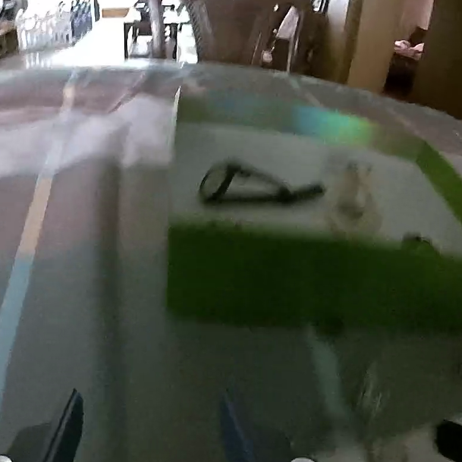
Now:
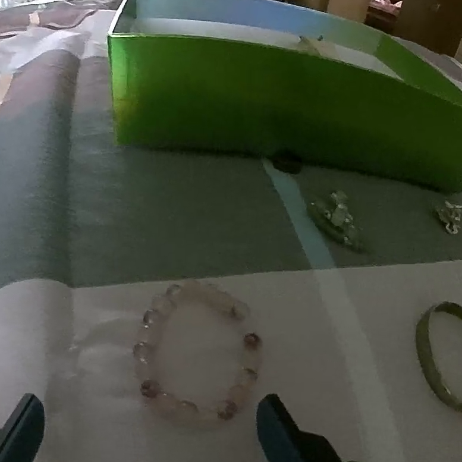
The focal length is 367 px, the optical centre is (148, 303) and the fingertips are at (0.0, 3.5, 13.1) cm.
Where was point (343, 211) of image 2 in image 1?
[374, 393]
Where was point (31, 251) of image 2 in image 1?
[88, 438]
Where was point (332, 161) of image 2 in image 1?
[370, 320]
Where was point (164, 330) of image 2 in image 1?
out of view
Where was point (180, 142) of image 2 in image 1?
[227, 314]
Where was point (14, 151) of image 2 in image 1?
[61, 308]
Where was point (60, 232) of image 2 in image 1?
[114, 419]
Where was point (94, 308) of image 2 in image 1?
out of view
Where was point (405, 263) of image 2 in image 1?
[424, 427]
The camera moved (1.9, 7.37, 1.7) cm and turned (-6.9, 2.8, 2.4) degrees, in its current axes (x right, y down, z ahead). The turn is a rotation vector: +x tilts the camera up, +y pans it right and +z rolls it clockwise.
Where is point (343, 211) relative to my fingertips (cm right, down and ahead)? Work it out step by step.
Match in image 1: (374, 393)
Lens distortion: too large to triangulate
Depth ≈ 17.9 cm
Right of the camera ≈ 10.9 cm
Down from the camera ≈ -5.1 cm
From the fingertips = (right, down, depth) − fingertips = (10.9, -5.1, 17.9) − (0.0, 3.5, 13.1) = (10.9, -8.6, 4.8) cm
Between the fingers? no
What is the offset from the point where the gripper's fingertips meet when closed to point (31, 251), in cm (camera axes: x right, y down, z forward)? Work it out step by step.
Match in image 1: (88, 438)
Lens distortion: too large to triangulate
Depth ≈ 16.7 cm
Right of the camera ≈ -5.5 cm
Down from the camera ≈ -2.5 cm
From the fingertips = (right, down, depth) − fingertips = (-5.5, -2.5, 16.7) − (0.0, 3.5, 13.1) = (-5.5, -6.0, 3.6) cm
Between the fingers? no
